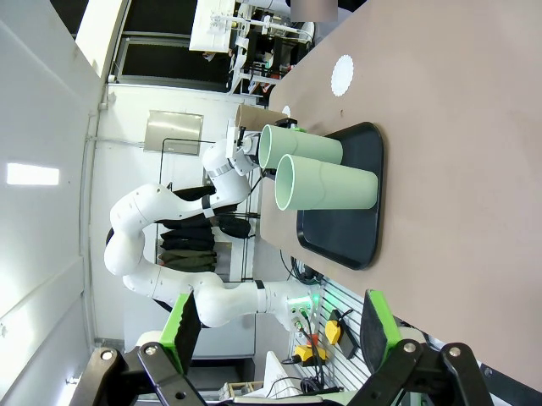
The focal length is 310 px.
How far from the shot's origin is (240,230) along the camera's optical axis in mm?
4042

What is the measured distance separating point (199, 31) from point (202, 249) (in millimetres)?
2664

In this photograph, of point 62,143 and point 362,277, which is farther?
point 62,143

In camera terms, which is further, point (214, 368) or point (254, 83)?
point (214, 368)

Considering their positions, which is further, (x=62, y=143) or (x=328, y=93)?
(x=62, y=143)

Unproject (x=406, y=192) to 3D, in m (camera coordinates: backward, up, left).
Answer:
(-0.430, 0.032, -0.200)

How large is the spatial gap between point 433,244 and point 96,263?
4403mm

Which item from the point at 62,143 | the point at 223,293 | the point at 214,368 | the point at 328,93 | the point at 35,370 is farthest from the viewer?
the point at 214,368

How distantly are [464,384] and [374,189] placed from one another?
439mm

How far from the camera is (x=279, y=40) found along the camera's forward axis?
286.8cm

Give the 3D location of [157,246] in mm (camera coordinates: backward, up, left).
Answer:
(-4010, -448, 1565)

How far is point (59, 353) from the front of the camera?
2591 millimetres

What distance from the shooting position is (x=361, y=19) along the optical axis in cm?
53.9

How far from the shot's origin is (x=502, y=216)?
0.267 metres

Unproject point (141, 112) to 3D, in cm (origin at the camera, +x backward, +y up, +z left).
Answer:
(-390.2, 143.3, 183.1)

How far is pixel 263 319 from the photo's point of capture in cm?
409.4

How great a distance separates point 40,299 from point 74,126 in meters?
1.950

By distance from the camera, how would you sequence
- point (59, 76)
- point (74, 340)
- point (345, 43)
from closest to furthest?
point (345, 43) < point (59, 76) < point (74, 340)

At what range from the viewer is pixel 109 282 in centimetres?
386.8

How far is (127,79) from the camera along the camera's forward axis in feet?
12.838

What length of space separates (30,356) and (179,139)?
10.763 feet

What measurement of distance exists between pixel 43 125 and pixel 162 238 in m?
2.141

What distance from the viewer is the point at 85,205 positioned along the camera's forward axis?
3507mm
